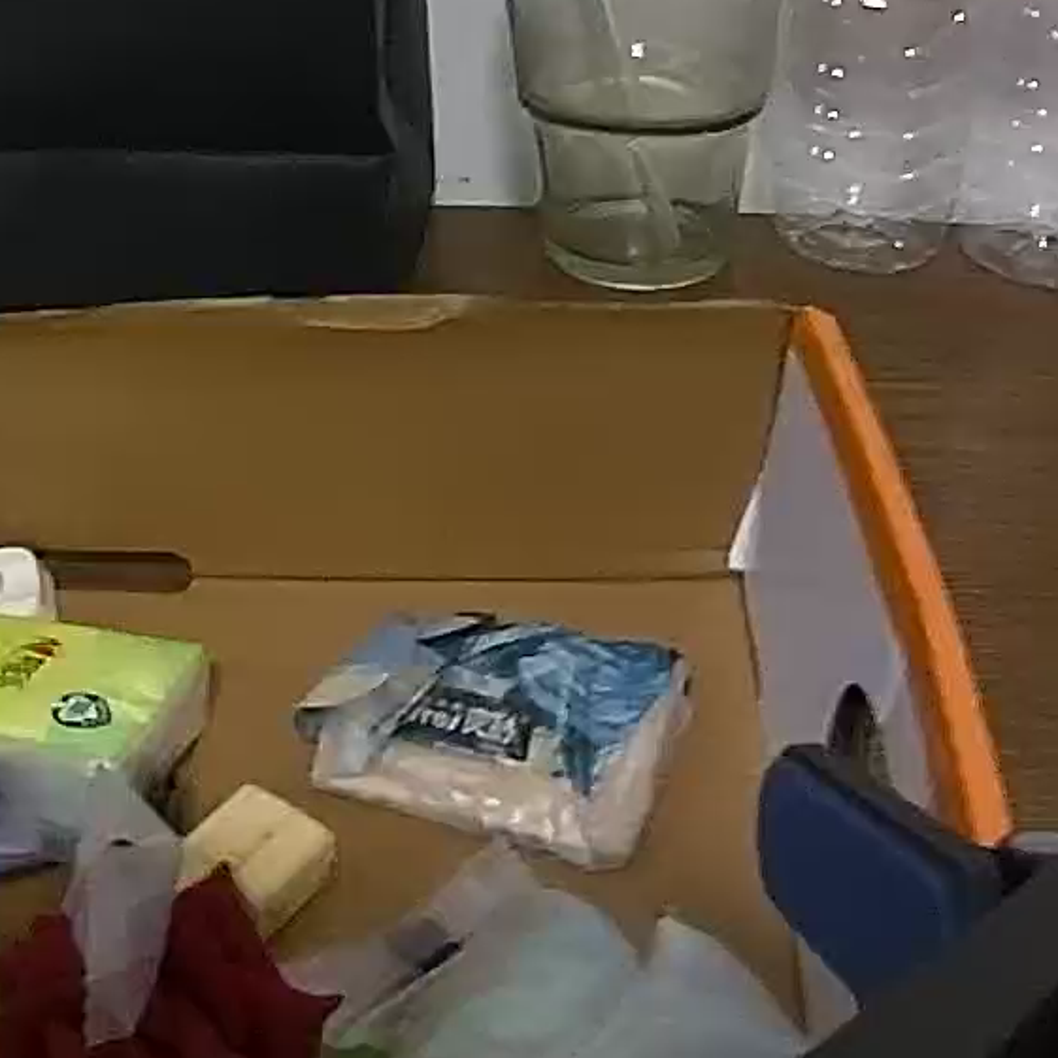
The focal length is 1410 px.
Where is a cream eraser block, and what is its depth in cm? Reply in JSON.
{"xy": [280, 859], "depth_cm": 23.8}
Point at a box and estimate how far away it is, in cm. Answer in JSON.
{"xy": [238, 476], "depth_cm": 30.3}
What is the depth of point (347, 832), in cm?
25.7
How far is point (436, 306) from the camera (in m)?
0.277
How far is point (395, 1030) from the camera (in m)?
0.178
